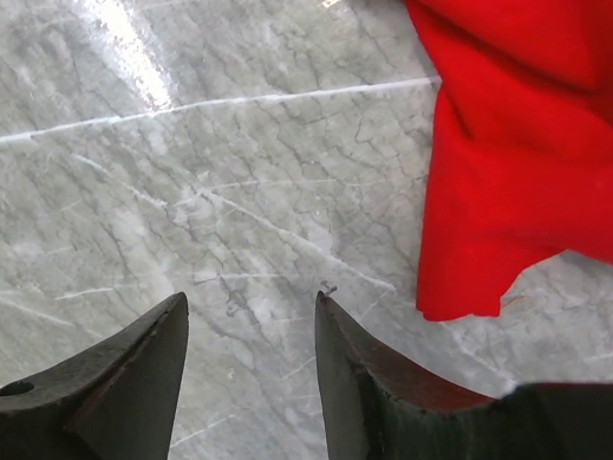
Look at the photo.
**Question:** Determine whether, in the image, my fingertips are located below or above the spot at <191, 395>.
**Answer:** The fingertips appear above the spot at <191, 395> in the image.

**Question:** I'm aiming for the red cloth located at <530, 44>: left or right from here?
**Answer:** Should be right.

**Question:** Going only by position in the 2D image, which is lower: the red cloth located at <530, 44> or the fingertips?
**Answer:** In the 2D image, the fingertips appear lower than the red cloth located at <530, 44>.

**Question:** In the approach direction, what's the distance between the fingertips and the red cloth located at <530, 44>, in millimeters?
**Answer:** Looks like 65 millimeters.

